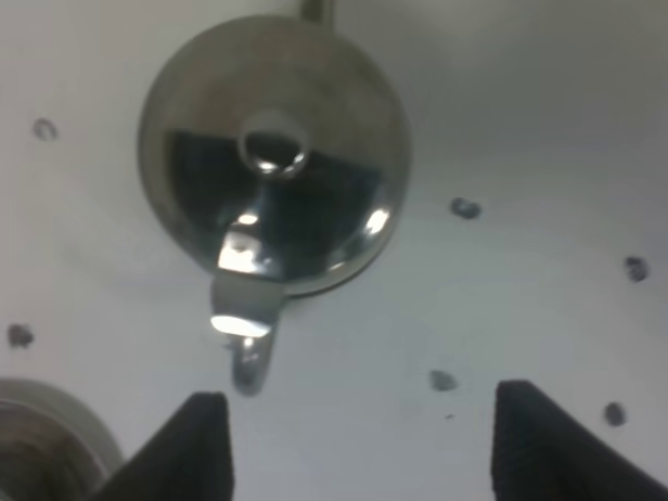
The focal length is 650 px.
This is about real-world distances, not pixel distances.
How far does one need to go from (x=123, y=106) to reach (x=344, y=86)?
12.5 cm

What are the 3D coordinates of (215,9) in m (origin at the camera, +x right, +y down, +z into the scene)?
(-0.048, -0.097, 0.265)

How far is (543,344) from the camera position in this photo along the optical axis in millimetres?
267

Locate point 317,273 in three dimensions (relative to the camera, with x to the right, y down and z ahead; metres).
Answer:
(-0.005, 0.006, 0.176)

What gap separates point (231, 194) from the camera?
0.551 ft

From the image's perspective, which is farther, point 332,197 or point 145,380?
point 145,380

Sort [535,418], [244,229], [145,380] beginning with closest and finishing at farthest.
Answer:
[535,418] < [244,229] < [145,380]

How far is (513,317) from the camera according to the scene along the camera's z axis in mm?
267

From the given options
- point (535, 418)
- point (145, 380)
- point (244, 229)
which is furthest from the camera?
point (145, 380)

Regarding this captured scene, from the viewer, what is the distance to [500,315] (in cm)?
26.7

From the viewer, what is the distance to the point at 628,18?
0.274 m

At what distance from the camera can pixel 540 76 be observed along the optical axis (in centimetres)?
27.1

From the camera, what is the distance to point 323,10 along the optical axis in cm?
26.7

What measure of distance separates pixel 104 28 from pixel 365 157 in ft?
0.485

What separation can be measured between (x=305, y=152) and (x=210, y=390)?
13.1 cm

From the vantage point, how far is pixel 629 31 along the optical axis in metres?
0.274

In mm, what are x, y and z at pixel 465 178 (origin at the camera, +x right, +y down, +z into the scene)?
(54, -29, 268)

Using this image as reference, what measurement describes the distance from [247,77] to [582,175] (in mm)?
161

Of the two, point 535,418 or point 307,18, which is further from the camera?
point 307,18

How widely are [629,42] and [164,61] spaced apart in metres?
0.190

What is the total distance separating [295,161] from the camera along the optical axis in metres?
0.164

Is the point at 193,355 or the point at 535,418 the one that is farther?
the point at 193,355

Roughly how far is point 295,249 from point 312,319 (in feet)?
0.315
